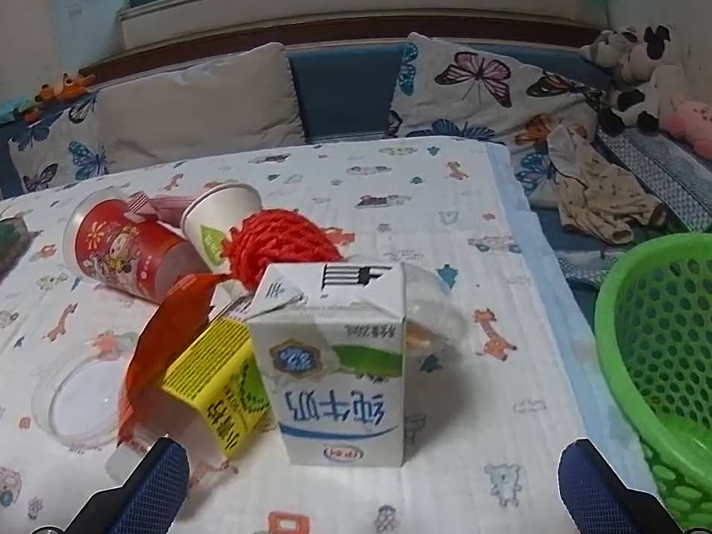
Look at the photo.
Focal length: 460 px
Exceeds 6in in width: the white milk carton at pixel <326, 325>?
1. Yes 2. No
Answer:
2
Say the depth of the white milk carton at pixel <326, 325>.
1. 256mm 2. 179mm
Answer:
2
